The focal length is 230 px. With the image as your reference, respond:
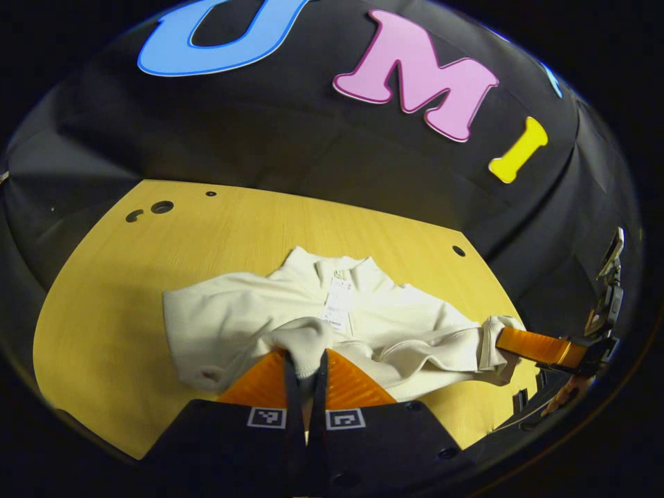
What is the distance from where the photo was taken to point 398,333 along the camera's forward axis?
31.9 cm

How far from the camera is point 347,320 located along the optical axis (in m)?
0.32

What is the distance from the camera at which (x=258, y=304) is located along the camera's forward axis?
0.28m

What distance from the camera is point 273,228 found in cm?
44.7

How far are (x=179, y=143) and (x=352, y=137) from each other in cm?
39.0

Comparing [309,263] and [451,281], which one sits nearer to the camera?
[309,263]

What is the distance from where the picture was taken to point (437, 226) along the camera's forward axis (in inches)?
27.70

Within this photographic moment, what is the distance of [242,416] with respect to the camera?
5.0 centimetres

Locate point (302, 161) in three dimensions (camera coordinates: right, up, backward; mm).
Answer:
(-62, 225, -463)

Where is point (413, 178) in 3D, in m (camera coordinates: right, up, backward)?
(0.201, 0.194, -0.490)

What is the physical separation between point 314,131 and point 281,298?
0.36m

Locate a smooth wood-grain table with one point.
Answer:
(117,311)

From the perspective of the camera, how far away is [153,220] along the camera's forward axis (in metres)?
0.35

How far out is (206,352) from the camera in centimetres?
20.3

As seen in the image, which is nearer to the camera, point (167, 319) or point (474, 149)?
point (167, 319)

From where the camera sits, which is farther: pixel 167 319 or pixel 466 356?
pixel 167 319

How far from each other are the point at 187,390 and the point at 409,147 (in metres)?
0.58

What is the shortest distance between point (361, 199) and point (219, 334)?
489 millimetres
